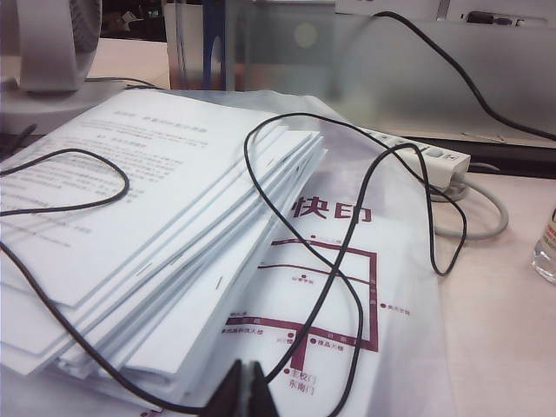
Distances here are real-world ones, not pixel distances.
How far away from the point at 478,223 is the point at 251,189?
26.3cm

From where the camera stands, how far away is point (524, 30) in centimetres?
56.4

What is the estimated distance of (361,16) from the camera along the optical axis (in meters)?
0.570

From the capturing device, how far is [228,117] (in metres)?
0.410

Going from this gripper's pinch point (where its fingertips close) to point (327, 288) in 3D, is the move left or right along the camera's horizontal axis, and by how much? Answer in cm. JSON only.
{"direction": "right", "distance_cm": 3.9}

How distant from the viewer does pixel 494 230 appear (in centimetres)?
40.4

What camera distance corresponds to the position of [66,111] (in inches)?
20.02

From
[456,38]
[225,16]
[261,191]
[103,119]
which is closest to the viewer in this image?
[261,191]

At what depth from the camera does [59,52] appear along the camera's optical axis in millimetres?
471

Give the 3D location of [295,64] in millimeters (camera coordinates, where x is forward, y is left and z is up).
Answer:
(616, -16, 226)

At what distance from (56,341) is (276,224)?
6.47 inches

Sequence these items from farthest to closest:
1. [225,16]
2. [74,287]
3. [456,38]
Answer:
[456,38], [225,16], [74,287]

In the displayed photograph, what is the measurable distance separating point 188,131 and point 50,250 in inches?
7.19

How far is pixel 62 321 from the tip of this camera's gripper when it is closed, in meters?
0.130

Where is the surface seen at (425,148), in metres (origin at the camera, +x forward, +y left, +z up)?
(0.474, -0.167, 0.073)

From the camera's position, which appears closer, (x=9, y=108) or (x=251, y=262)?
(x=251, y=262)

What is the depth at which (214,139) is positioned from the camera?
36.5 cm

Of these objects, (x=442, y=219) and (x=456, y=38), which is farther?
(x=456, y=38)

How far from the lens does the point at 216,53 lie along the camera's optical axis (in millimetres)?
520

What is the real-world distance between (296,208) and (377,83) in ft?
1.161

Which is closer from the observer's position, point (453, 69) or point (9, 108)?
point (9, 108)

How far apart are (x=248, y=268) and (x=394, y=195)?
0.641 ft

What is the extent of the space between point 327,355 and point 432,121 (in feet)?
1.715

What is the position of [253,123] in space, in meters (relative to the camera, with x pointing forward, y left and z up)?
(0.398, 0.033, 0.087)

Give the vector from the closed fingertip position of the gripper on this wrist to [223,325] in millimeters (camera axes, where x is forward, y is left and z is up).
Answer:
(136, 27, -30)

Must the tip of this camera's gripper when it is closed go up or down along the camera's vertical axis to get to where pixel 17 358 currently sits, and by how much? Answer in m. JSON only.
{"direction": "down", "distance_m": 0.027}

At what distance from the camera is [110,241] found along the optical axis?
237 mm
